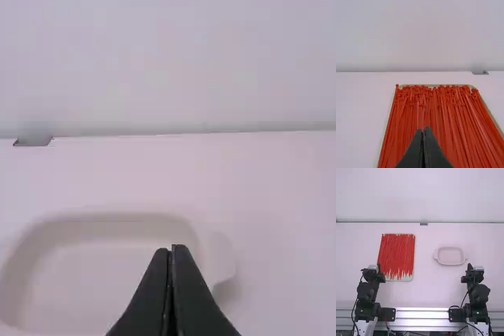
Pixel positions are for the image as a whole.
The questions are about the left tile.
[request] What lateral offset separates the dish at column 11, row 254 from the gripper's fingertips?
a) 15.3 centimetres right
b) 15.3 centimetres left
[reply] b)
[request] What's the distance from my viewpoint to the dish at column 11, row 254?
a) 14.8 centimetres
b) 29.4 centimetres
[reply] b)
